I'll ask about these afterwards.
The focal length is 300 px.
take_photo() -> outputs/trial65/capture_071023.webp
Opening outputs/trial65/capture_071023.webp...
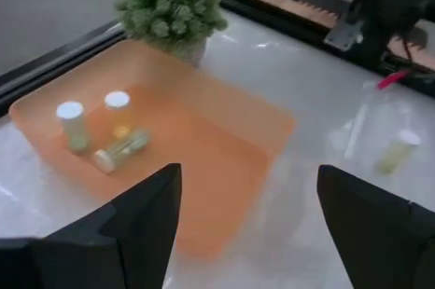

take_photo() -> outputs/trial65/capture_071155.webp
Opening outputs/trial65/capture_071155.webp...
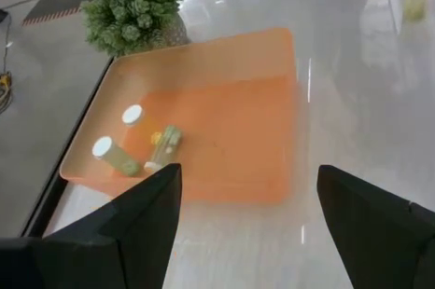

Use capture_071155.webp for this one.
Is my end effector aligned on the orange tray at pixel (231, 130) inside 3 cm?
nope

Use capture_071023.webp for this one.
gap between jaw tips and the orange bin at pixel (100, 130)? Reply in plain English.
Approximately 30.7 cm.

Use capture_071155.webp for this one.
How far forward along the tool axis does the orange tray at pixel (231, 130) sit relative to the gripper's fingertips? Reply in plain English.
It's 24.0 cm.

